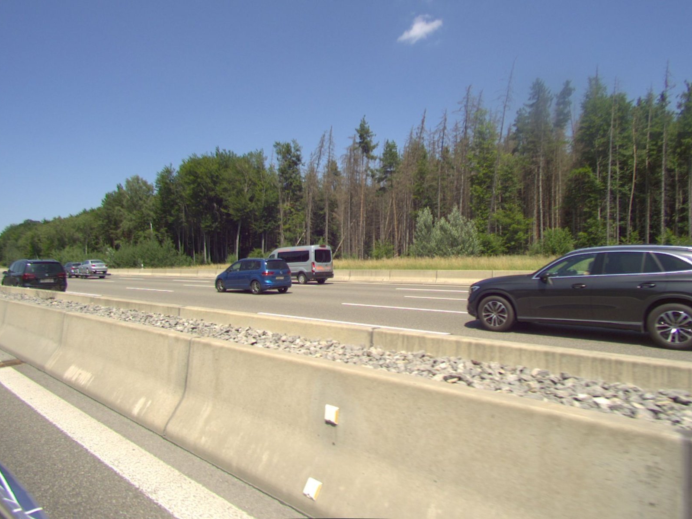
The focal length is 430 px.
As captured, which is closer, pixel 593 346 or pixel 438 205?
pixel 593 346

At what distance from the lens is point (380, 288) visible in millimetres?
23703

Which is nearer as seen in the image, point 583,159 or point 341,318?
point 341,318

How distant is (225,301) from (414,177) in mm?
50673

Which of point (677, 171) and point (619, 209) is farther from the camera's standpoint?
point (677, 171)

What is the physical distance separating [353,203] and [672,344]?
6348 cm

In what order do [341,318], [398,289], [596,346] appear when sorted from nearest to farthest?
[596,346]
[341,318]
[398,289]

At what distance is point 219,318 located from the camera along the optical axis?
11.3 metres

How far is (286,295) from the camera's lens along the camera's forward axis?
65.1 feet

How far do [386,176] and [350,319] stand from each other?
5958 centimetres

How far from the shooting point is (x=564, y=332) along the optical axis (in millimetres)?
8534

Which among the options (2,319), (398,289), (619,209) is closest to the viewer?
(2,319)

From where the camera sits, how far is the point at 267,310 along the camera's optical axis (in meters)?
13.1

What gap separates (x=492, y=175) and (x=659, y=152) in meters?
22.3

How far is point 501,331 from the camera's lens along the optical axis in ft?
29.3

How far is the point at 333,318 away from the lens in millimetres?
11135

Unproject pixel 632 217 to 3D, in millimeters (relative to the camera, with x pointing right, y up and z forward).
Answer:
(43365, 6175, 65707)

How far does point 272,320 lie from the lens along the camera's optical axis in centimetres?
1090

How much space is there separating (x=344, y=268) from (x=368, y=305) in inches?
504

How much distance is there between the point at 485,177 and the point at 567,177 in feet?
31.6

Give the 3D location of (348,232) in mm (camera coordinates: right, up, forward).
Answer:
(366, 4331, 70516)

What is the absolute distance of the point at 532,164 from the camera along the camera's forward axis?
191 feet

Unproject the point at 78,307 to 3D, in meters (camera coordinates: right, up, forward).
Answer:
(-5.07, -0.88, 8.11)
